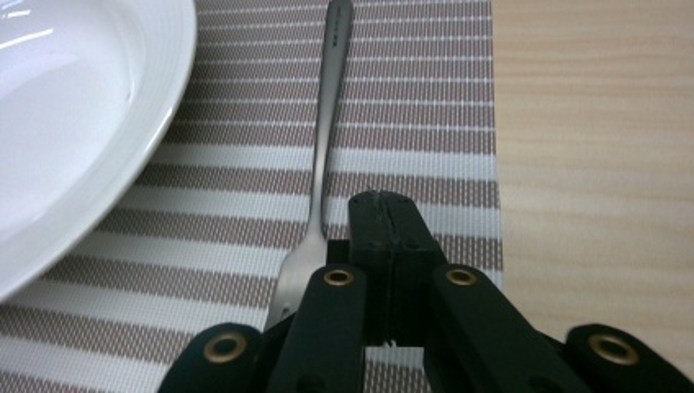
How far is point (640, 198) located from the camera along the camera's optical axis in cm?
12.5

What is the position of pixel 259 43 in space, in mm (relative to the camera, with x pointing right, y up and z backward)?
(-46, 80, -187)

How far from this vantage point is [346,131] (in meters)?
0.155

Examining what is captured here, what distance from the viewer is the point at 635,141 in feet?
0.438

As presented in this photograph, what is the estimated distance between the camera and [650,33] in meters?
0.152

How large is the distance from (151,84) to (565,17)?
18.5 centimetres

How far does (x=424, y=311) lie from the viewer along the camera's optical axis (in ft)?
0.254

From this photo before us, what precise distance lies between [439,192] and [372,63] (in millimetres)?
73

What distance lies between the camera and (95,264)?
0.482ft

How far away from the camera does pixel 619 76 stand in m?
0.146

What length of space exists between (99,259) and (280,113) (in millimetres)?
99

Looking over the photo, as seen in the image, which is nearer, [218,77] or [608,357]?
[608,357]

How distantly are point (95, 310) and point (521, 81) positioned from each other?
19.8 centimetres

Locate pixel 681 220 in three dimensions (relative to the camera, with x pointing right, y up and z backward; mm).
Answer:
(114, -8, -120)

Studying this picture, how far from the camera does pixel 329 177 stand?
14.7 cm

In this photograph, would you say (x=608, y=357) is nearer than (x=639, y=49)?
Yes

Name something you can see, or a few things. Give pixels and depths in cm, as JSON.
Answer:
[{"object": "fork", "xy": [323, 148], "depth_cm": 15.0}]

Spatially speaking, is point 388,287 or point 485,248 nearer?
point 388,287
